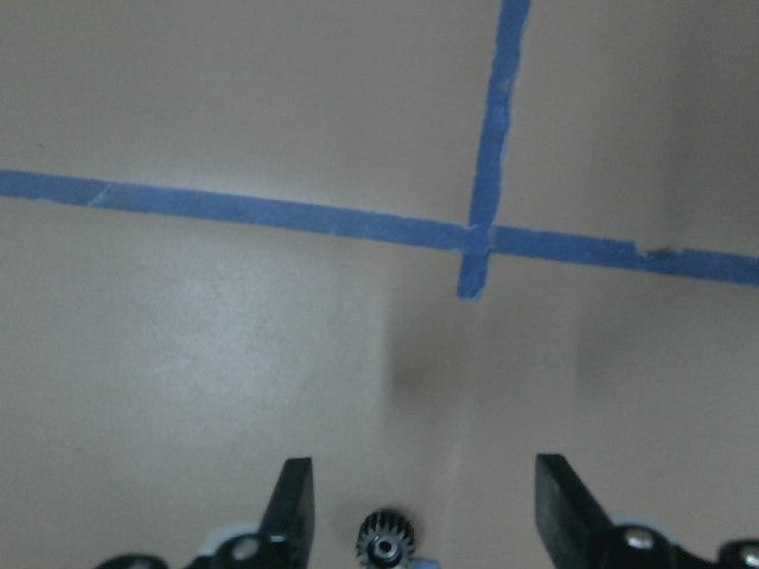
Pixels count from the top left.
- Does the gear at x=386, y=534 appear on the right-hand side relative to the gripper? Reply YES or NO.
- NO.
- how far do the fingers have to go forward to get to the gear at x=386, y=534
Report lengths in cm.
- 4.2 centimetres.
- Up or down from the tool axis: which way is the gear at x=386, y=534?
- Down.
